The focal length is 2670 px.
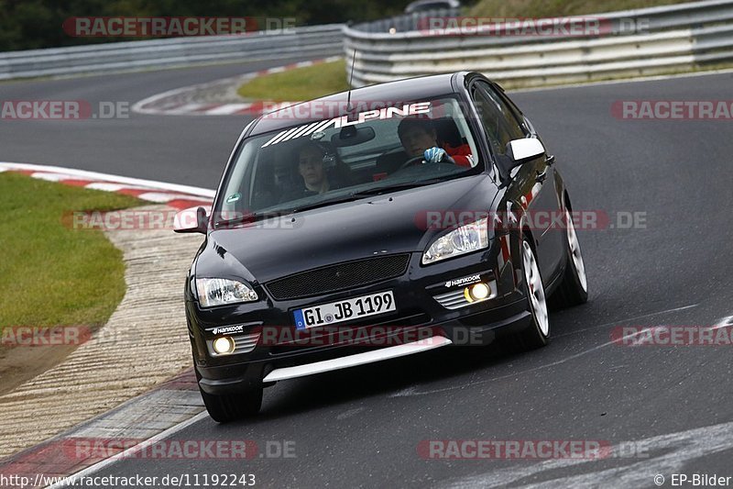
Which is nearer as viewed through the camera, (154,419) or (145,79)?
(154,419)

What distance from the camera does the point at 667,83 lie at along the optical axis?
37.5 metres

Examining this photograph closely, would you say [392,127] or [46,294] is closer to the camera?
[392,127]

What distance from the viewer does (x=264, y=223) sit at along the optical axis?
15125 millimetres

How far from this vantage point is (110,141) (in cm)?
4072

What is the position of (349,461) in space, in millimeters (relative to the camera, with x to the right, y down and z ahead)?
(-75, 961, 11828)

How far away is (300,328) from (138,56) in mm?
56035

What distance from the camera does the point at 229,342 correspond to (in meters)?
14.0

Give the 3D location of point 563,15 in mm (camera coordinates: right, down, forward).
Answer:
(4025, -4670, 54500)

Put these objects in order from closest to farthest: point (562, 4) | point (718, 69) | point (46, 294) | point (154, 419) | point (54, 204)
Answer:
1. point (154, 419)
2. point (46, 294)
3. point (54, 204)
4. point (718, 69)
5. point (562, 4)

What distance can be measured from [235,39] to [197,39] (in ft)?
3.28

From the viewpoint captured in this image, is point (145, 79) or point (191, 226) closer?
point (191, 226)

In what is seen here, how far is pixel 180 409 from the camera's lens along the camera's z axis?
50.4 feet

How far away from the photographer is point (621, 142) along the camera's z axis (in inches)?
1200

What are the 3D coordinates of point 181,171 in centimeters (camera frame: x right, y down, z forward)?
(-232, -92, 3353)

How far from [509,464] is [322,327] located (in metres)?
2.78

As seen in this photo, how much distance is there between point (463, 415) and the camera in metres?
12.6

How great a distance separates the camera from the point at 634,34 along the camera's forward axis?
40875 mm

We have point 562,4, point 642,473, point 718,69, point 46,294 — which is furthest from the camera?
point 562,4

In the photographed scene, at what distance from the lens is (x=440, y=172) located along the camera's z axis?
1531 centimetres

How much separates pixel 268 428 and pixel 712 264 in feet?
16.4

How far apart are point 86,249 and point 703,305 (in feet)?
38.1

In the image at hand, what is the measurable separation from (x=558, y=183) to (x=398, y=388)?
3771mm
